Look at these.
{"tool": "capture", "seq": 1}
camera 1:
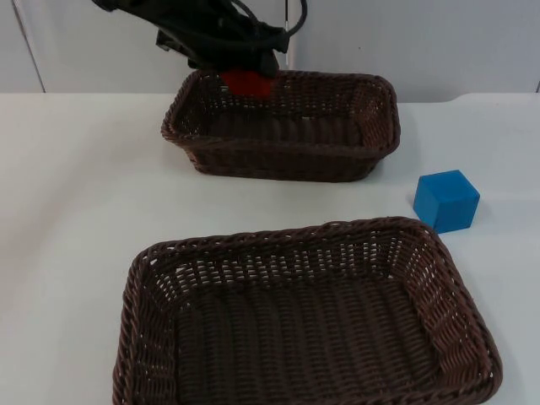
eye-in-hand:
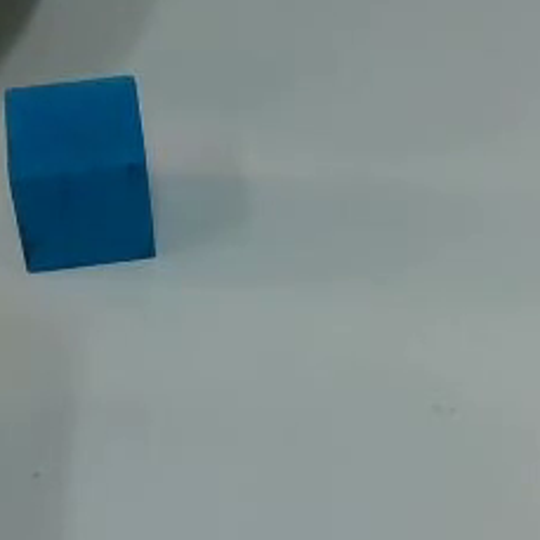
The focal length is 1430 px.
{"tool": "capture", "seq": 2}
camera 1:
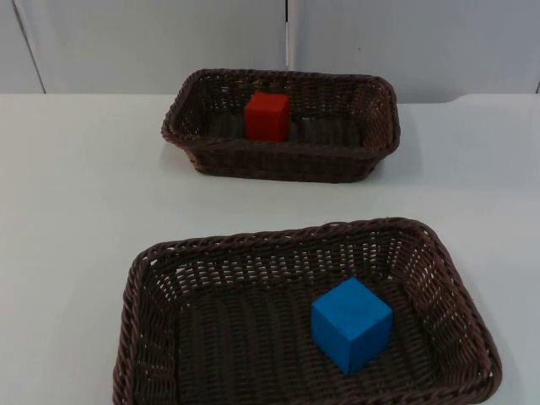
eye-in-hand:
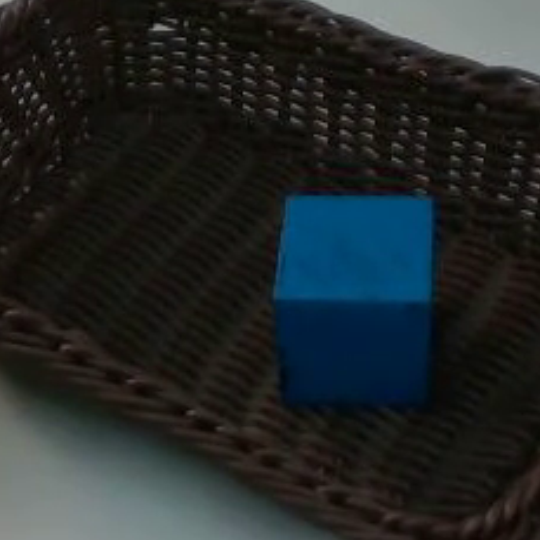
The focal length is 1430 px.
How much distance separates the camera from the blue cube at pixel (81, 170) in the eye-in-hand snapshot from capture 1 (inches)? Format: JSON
{"result_in": 19.7}
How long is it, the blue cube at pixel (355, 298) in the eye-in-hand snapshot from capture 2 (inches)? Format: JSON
{"result_in": 2.7}
